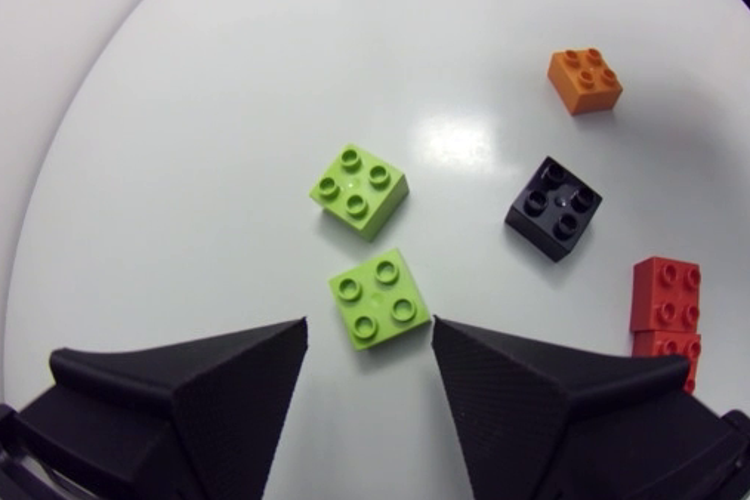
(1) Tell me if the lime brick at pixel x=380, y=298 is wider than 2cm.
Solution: yes
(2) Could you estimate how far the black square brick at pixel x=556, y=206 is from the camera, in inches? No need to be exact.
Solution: around 5in
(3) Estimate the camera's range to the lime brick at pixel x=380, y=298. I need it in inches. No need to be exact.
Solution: around 5in
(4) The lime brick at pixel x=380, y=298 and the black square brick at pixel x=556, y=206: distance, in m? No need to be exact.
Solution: around 0.08m
